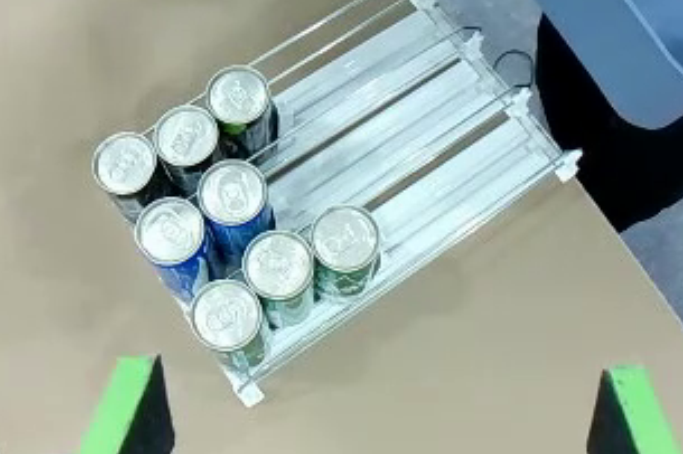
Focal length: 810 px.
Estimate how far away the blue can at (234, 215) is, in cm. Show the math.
Real size ≈ 4.6 cm
Edges: (209, 222), (270, 207)
Apparent size = √((270 - 209)² + (222 - 207)²) = 63 px
Distance from the camera = focal length × real size / apparent size = 810 × 4.6 / 63 = 59.1 cm
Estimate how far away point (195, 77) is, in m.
0.780
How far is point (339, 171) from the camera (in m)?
0.745
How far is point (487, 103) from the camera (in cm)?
77.8
